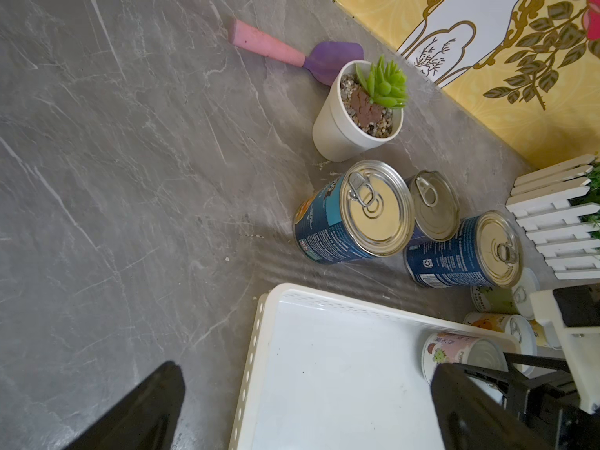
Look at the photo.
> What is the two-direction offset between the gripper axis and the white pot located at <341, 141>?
4.6 cm right, then 3.3 cm up
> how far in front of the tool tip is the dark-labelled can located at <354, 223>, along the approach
14.7 cm
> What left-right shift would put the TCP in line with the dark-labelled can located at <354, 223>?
4.6 cm right
